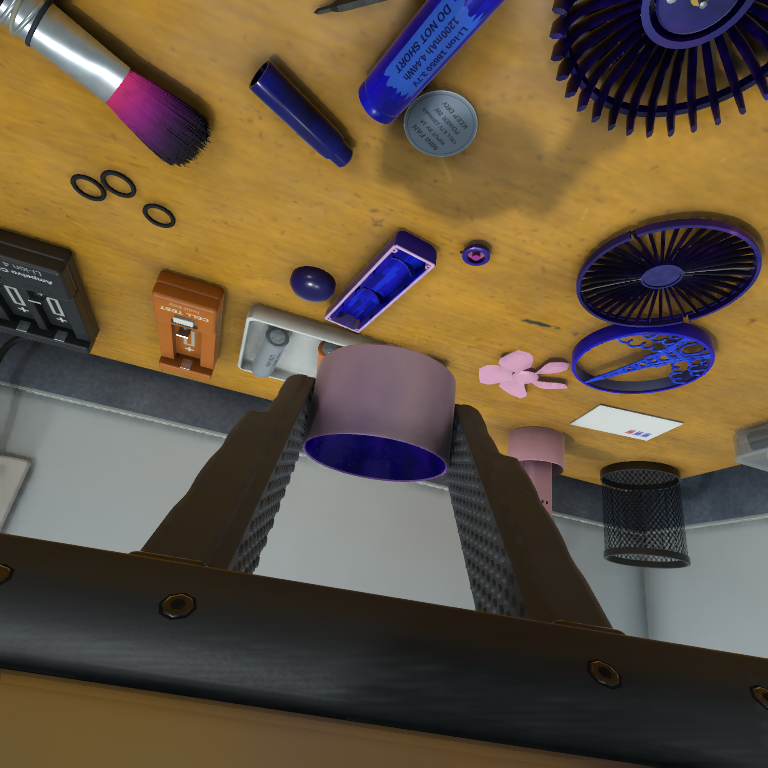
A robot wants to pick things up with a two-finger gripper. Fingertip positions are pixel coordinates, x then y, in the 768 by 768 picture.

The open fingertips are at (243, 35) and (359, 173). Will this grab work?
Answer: Yes

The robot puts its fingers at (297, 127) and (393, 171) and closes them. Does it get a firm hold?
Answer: No

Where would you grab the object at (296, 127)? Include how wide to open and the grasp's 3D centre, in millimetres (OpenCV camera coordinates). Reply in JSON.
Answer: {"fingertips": [[285, 134], [333, 88]], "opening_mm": 34, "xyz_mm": [-33, -118, 219]}

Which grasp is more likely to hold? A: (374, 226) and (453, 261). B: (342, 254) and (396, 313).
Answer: B

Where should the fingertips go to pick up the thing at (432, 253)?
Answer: [[340, 266], [409, 298]]

